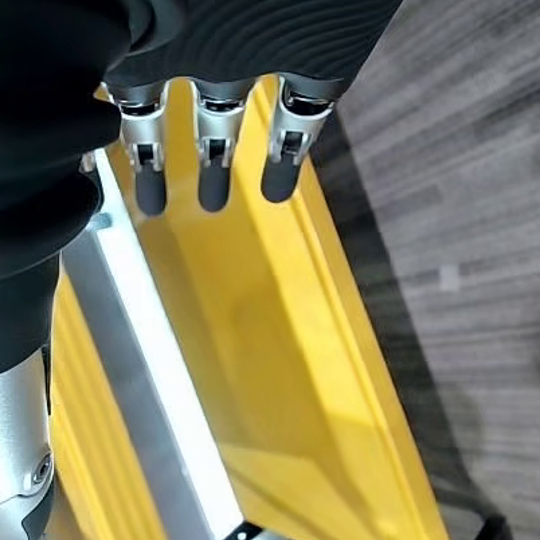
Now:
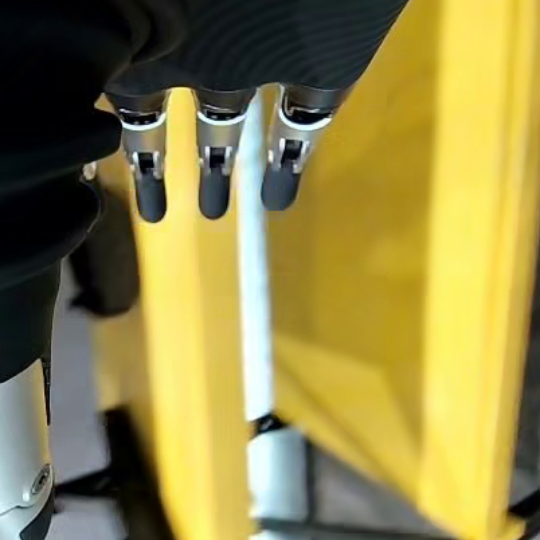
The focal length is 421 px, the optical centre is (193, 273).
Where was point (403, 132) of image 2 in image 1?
[257, 264]
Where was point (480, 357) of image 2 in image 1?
[376, 434]
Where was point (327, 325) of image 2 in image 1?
[259, 429]
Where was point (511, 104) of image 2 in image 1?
[318, 238]
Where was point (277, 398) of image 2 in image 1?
[245, 508]
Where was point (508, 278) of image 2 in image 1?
[368, 366]
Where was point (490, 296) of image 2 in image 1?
[362, 382]
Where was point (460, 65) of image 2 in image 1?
[276, 215]
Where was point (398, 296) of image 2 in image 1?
[302, 393]
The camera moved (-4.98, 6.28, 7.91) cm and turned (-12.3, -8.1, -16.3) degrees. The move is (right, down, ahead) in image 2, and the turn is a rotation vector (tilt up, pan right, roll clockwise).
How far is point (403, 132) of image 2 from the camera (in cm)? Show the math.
In image 1: (257, 264)
Lens distortion: small
With the camera's turn undone = (257, 264) rotated by (12.3, 8.1, 16.3) degrees = (335, 200)
Shift in x = 335 − 403 = -68 px
Pixels from centre = 335 − 193 = 142 px
Depth = (focal length × move right − pixels from centre × move ahead) / shift = (421 × (-4.98) − 142 × 7.91) / (-68) = (-2096.58 − 1123.22) / (-68) = -3219.8 / (-68) = 47.4 cm
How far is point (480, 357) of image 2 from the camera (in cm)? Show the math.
In image 1: (376, 434)
Lens distortion: small
With the camera's turn undone = (376, 434) rotated by (12.3, 8.1, 16.3) degrees = (394, 397)
Shift in x = 394 − 480 = -86 px
Pixels from centre = 394 − 193 = 201 px
Depth = (focal length × move right − pixels from centre × move ahead) / shift = (421 × (-4.98) − 201 × 7.91) / (-86) = (-2096.58 − 1589.91) / (-86) = -3686.49 / (-86) = 42.9 cm
